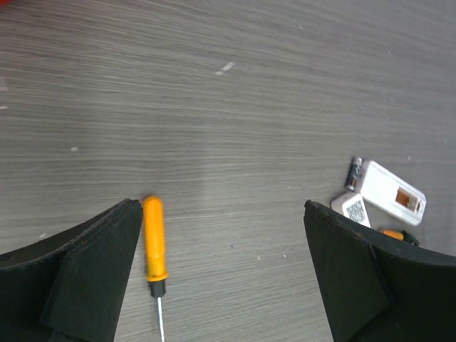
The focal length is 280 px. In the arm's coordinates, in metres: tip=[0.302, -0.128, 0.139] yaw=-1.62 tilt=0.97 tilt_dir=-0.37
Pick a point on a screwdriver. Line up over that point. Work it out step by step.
Screwdriver: pixel (152, 206)
Spot straight below the gripper: (168, 194)
Gap right in the picture ~ -0.017 m
Gap up in the picture ~ -0.008 m
Picture right, in the arm's axes = (cos(yaw), sin(yaw)) = (cos(-1.62), sin(-1.62)) = (-0.049, -0.999)
Picture up, in the arm's axes = (-sin(yaw), cos(yaw)) = (0.999, -0.049)
Move = gap right * picture right + gap up * picture up = -0.017 * (-0.049, -0.999) + (-0.008) * (0.999, -0.049) = (-0.007, 0.017) m
Goal = tip + move = (0.302, -0.128) + (-0.007, 0.017) = (0.295, -0.111) m
Distance to move = sqrt((-0.007)**2 + 0.017**2) = 0.018 m
Lined up already (within 0.02 m)? 0.018 < 0.02, so yes
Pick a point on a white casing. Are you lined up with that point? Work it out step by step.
White casing: pixel (379, 187)
Spot straight below the gripper: (168, 194)
Gap right in the picture ~ 0.263 m
Gap up in the picture ~ 0.004 m
Picture right, in the arm's axes = (cos(yaw), sin(yaw)) = (cos(-1.62), sin(-1.62)) = (-0.049, -0.999)
Picture up, in the arm's axes = (-sin(yaw), cos(yaw)) = (0.999, -0.049)
Move = gap right * picture right + gap up * picture up = 0.263 * (-0.049, -0.999) + 0.004 * (0.999, -0.049) = (-0.009, -0.263) m
Goal = tip + move = (0.302, -0.128) + (-0.009, -0.263) = (0.293, -0.391) m
Distance to move = sqrt((-0.009)**2 + (-0.263)**2) = 0.263 m
Lined up (within 0.02 m)? 0.263 >= 0.02, so no
